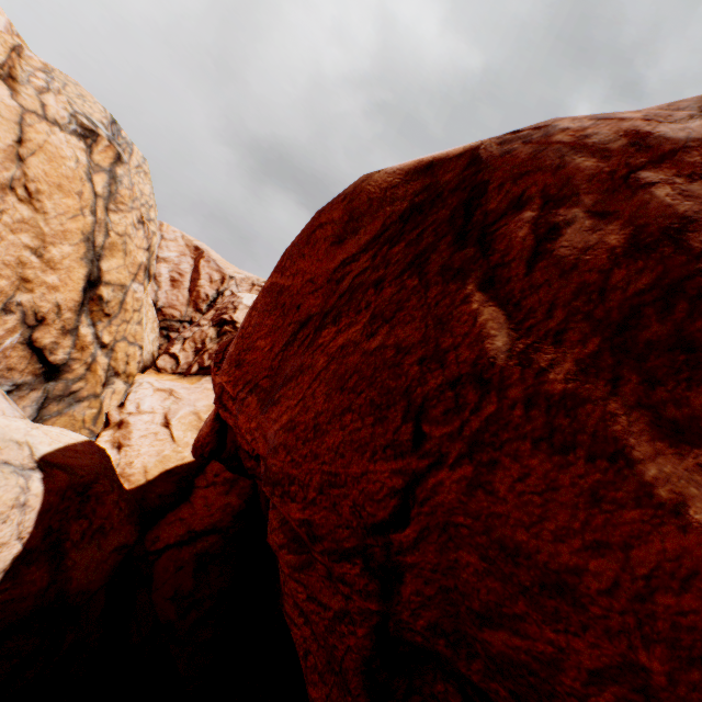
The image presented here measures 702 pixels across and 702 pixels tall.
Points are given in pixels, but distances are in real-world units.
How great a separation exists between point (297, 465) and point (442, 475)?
7.12 ft

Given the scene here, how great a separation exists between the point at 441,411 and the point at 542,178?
330 centimetres

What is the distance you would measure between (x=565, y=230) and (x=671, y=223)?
96cm

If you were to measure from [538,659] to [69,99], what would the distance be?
2793 centimetres

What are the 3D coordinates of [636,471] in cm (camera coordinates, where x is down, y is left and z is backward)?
(97, -230, -283)

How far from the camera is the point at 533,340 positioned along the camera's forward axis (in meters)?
3.73

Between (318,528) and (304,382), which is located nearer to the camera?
(318,528)

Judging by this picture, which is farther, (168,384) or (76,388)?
(168,384)

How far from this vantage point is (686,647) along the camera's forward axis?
2.55 m

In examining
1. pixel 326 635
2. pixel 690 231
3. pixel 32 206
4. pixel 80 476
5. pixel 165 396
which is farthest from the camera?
pixel 165 396

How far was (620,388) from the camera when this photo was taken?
319 centimetres

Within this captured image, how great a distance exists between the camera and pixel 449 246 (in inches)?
191

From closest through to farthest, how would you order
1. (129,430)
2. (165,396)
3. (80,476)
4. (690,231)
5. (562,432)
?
(562,432), (690,231), (80,476), (129,430), (165,396)

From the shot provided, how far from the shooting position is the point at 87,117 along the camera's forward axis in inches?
744

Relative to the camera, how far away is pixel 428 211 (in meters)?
5.45

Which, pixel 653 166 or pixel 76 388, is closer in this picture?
pixel 653 166

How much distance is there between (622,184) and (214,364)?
9299 millimetres

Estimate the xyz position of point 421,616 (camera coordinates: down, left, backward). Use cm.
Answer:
(326, -87, -430)

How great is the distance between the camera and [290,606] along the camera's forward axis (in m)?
6.48

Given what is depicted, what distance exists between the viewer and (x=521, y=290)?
405cm

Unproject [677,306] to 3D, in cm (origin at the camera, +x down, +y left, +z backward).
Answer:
(-42, -306, -329)

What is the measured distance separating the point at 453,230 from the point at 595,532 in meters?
3.87

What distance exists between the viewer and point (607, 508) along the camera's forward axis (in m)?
2.86
